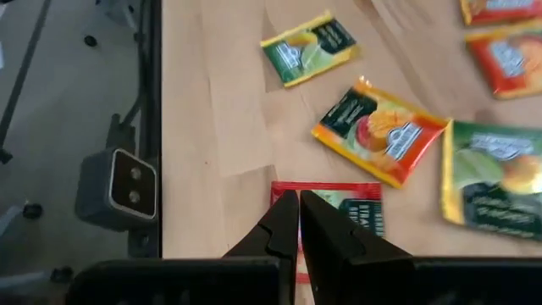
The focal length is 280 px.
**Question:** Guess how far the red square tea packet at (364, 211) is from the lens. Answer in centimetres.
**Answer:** 17.7 centimetres

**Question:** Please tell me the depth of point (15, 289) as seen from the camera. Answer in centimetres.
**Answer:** 113.3 centimetres

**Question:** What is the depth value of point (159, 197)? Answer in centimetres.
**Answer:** 21.8 centimetres

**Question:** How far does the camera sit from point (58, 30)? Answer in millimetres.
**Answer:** 2080 millimetres

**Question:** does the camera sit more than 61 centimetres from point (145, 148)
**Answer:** nope

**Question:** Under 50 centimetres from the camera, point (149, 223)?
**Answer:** yep

